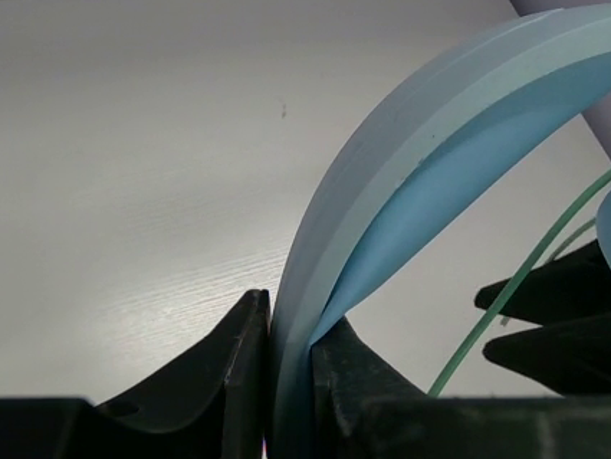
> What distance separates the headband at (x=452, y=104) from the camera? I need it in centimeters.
10.2 centimeters.
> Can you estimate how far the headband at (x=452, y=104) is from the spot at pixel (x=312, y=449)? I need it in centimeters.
7.1 centimeters.
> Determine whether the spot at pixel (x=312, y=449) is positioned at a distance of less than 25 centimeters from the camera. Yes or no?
Yes.
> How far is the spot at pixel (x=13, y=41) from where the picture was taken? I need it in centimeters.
56.9 centimeters.
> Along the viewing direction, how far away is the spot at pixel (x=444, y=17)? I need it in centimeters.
80.8 centimeters.
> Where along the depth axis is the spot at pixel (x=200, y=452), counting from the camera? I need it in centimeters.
6.1 centimeters.
